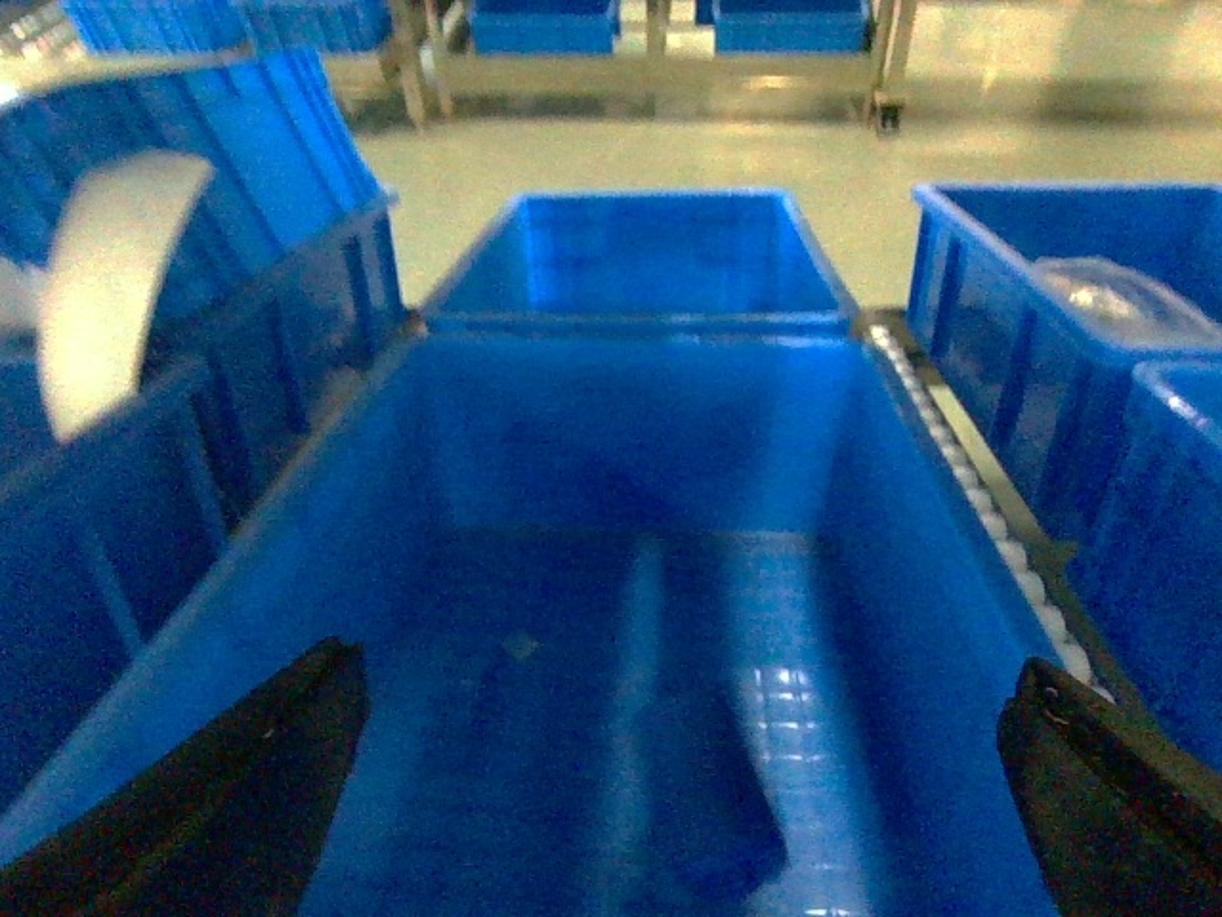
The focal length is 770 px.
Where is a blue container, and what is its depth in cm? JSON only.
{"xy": [680, 258], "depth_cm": 90.4}
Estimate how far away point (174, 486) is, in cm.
50.0
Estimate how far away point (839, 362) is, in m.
0.517
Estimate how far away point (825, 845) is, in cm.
38.1
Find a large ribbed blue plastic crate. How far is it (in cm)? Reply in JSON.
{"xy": [1041, 381], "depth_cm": 59.6}
